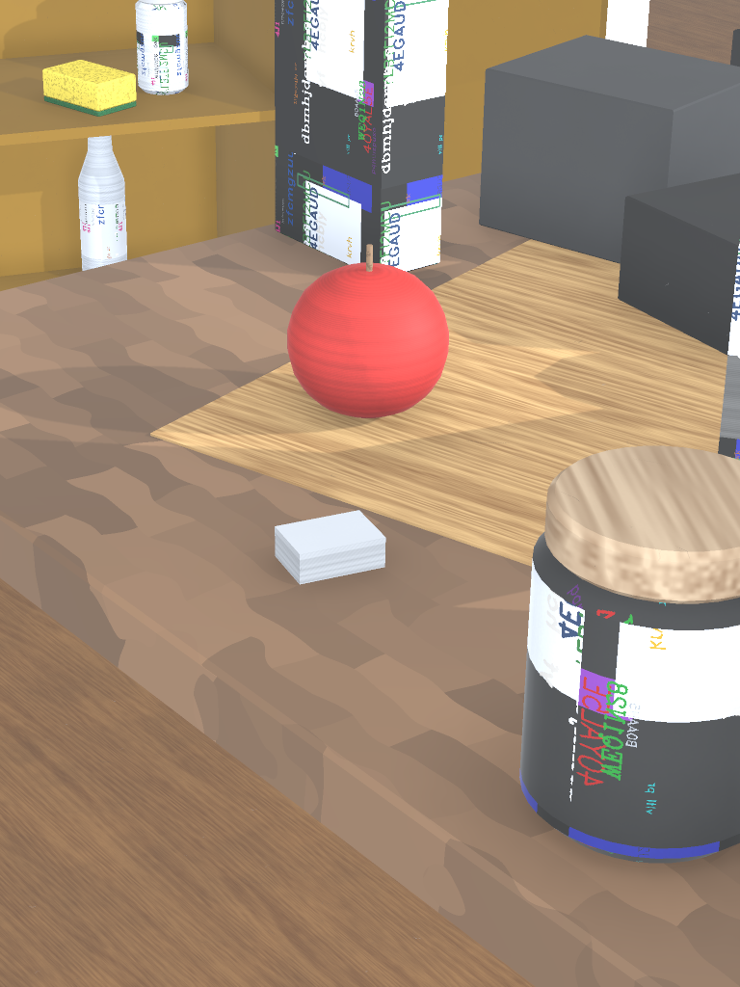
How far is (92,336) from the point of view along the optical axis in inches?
35.39

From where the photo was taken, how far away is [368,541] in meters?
0.71

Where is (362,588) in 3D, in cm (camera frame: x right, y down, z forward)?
(-0.2, 3.2, 70.8)

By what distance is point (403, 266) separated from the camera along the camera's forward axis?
971mm

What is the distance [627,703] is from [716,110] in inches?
19.28

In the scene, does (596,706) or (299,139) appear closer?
(596,706)

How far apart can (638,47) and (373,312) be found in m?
0.31

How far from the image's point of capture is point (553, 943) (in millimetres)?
557

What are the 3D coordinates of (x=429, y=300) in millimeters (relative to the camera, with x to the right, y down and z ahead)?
(23, -74, 808)

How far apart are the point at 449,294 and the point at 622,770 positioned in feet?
1.40

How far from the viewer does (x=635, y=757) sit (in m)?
0.55

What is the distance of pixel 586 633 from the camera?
54.5 cm

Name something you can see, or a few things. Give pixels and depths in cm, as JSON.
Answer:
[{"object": "box", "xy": [599, 137], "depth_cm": 96.8}, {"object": "block", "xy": [330, 546], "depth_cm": 70.9}]

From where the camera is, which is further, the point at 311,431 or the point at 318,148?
the point at 318,148

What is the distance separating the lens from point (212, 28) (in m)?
2.77

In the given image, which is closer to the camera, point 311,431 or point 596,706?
point 596,706

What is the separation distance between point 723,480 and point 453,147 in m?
1.88

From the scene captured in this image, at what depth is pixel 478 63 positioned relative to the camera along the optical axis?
2.34 metres
